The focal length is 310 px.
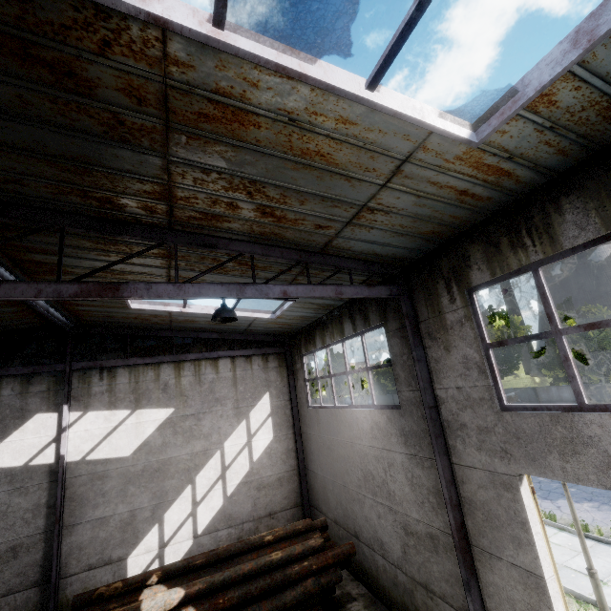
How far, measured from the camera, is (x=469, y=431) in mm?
5453

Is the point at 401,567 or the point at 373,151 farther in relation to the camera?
the point at 401,567

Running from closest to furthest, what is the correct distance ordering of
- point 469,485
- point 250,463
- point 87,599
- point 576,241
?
point 576,241
point 469,485
point 87,599
point 250,463

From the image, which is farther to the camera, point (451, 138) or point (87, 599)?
point (87, 599)

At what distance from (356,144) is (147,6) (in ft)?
7.22

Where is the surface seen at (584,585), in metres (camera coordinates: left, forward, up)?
(-7.02, 7.68, -7.04)

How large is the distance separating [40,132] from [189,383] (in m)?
9.91

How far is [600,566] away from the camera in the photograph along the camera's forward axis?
324 inches

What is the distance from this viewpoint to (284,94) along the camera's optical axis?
293 cm

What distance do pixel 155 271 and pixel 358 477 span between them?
772cm

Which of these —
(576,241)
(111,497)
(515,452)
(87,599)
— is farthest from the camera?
(111,497)

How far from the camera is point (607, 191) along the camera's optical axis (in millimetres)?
3676

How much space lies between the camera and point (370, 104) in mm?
3012

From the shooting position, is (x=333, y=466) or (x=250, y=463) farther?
(x=250, y=463)

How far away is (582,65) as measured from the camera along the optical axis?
2.77 metres

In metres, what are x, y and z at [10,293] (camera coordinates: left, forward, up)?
(3.86, 4.01, 0.16)

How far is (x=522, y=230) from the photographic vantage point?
4.57 metres

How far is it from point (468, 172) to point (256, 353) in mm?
10508

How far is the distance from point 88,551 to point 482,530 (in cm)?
1109

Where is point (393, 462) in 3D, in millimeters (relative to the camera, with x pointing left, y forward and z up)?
(-2121, 7336, -3771)

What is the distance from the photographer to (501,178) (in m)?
4.17

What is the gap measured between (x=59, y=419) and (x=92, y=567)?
454 cm

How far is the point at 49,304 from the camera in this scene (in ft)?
27.7
